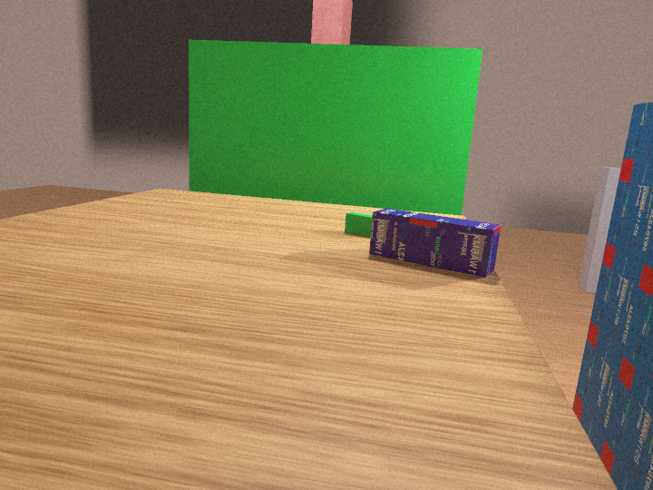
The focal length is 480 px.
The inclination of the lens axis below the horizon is 13 degrees.
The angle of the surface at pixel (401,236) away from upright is 0 degrees.
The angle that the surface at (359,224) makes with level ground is 90 degrees.
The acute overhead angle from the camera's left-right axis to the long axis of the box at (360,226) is 33 degrees.
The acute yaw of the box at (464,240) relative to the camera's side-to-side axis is 31 degrees.
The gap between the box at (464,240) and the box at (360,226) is 7 centimeters.
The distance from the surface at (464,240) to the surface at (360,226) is 23 centimeters.
